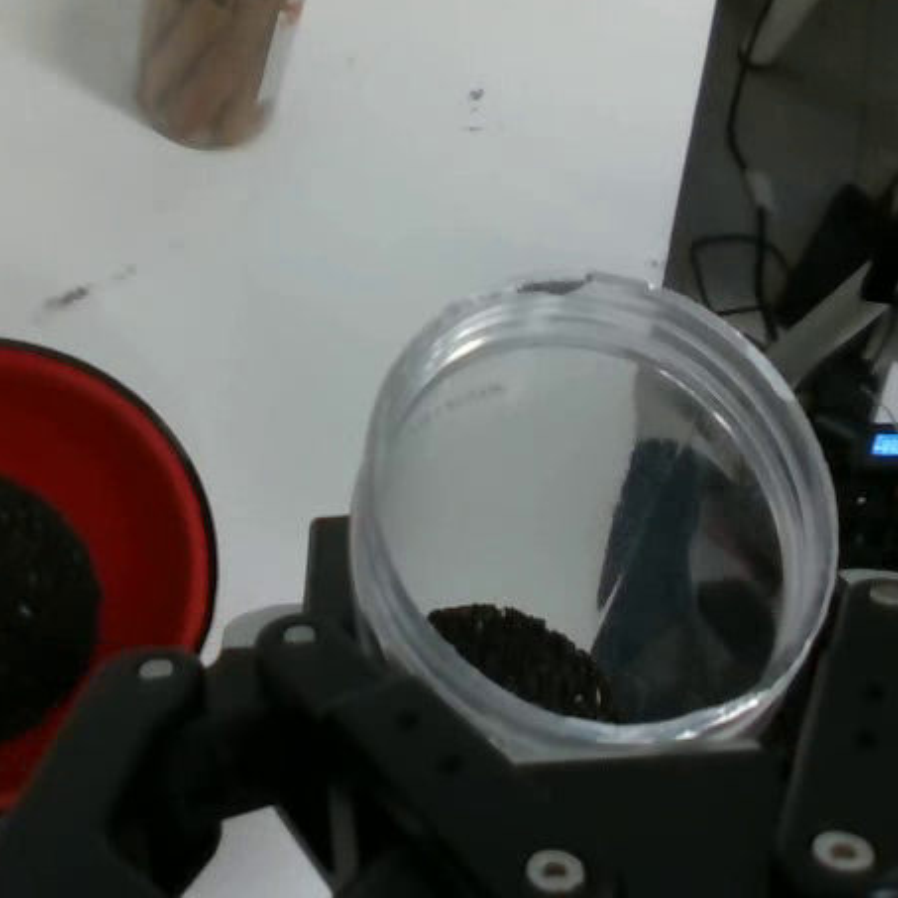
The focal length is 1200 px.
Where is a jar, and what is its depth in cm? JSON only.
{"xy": [221, 10], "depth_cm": 44.5}
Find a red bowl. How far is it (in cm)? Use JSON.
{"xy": [28, 413], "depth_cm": 40.9}
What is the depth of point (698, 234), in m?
1.265
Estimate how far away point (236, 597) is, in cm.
44.0
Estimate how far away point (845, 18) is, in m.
1.435
